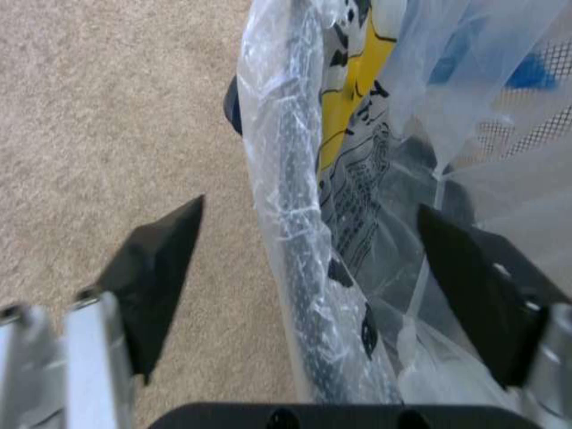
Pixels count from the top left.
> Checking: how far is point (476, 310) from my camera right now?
about 9 centimetres
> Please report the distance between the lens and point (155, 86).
about 33 centimetres
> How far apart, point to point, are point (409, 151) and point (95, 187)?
about 34 centimetres
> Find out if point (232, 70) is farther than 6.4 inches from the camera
yes
